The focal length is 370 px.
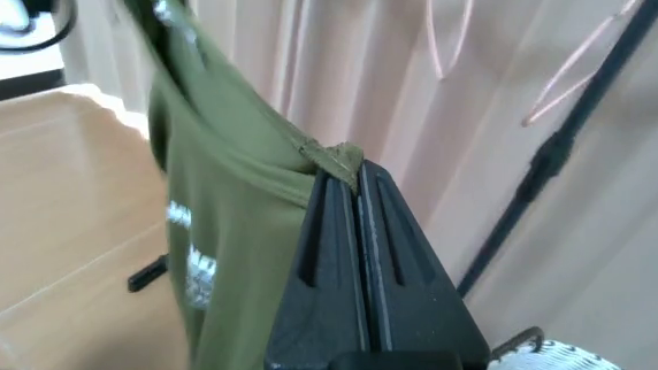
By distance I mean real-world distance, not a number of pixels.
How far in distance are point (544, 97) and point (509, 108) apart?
6.4cm

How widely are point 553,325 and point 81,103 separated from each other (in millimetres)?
1994

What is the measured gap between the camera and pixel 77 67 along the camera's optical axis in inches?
59.14

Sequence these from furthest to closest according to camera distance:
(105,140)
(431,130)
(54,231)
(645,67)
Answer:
(105,140)
(54,231)
(431,130)
(645,67)

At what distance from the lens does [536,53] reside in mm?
668

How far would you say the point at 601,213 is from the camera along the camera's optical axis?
2.467ft

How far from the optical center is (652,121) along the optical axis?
2.075ft

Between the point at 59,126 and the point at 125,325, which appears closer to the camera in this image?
the point at 125,325

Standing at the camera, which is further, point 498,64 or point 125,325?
point 125,325

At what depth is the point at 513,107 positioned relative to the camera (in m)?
0.74

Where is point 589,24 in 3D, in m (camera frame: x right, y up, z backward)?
(0.424, 0.261, -0.608)

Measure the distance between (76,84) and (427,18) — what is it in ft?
5.12

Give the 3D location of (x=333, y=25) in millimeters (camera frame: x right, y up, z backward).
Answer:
(10, 350, -826)

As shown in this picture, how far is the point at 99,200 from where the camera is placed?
1.31m

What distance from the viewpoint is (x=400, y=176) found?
3.127 ft

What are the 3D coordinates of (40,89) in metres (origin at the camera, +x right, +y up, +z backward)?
(-1.322, 0.441, -1.692)

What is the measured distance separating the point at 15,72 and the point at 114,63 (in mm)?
687

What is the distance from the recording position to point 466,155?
33.05 inches

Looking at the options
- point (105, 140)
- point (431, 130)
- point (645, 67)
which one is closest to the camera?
point (645, 67)

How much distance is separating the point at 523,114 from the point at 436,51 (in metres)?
0.21

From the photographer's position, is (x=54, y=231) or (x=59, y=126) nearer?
(x=54, y=231)

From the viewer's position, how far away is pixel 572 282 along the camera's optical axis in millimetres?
859

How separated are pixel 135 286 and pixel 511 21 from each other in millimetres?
1134
